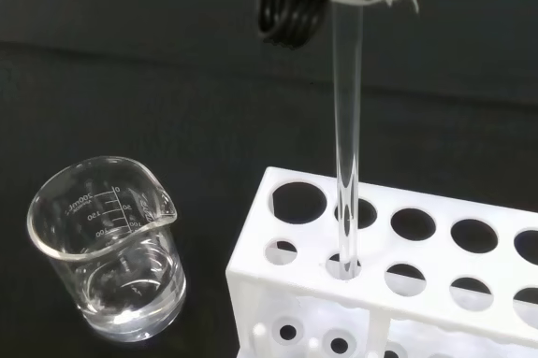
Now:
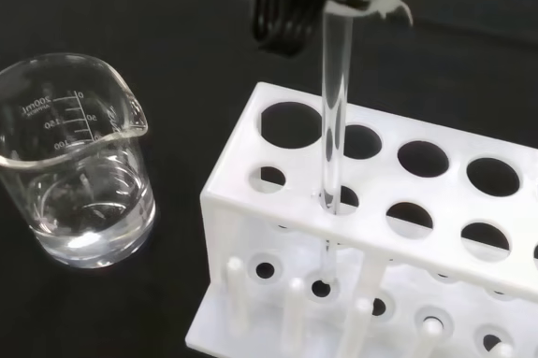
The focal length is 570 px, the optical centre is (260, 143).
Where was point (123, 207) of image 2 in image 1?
[158, 284]
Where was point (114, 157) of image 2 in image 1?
[148, 240]
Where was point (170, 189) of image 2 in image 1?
[197, 263]
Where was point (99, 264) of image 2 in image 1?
[140, 337]
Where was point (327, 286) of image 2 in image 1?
[345, 343]
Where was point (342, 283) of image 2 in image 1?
[357, 339]
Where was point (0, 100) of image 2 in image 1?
[50, 199]
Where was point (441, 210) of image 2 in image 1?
[431, 269]
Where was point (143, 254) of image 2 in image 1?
[178, 326]
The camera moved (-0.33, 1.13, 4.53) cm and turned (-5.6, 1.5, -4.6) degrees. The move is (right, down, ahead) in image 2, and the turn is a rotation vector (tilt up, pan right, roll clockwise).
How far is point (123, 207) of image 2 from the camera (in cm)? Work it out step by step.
In image 1: (158, 284)
Lens distortion: small
Without the rotation = (158, 284) rotated by (5.6, -1.5, 4.6) degrees = (136, 218)
Parallax in x = 136 - 123 = 13 px
Pixels from centre = 136 - 260 = -124 px
Depth = (focal length * move right - pixels from centre * move ahead) / parallax = (570 * (-0.33) - (-124) * 4.53) / 13 = (-188.1 - (-561.72)) / 13 = 373.62 / 13 = 28.7 cm
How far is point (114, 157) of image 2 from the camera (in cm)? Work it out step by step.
In image 1: (148, 240)
Lens distortion: small
Without the rotation = (148, 240) rotated by (5.6, -1.5, 4.6) degrees = (129, 174)
Parallax in y = 174 - 157 = 17 px
Pixels from centre = 174 - 143 = 31 px
Depth = (focal length * move down - pixels from centre * move ahead) / parallax = (570 * 1.13 - 31 * 4.53) / 17 = (644.1 - 140.43) / 17 = 503.67 / 17 = 29.6 cm
